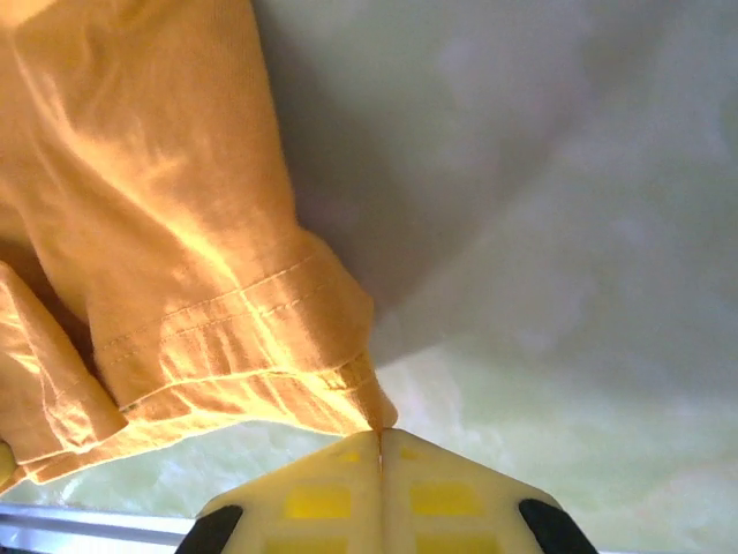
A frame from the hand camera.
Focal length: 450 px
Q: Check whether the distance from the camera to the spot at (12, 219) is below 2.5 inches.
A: No
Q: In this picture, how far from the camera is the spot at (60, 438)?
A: Maybe 6.2 inches.
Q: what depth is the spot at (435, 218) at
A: Approximately 4.0 inches.
